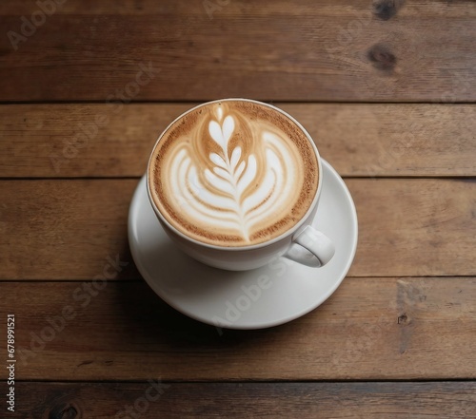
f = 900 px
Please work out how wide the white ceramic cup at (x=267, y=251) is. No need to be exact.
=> Just about 4 inches.
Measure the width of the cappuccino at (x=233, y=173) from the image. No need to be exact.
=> Just about 4 inches.
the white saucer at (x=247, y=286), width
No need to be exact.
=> 5 inches
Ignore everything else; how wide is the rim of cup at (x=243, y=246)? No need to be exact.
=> I'd estimate 4 inches.
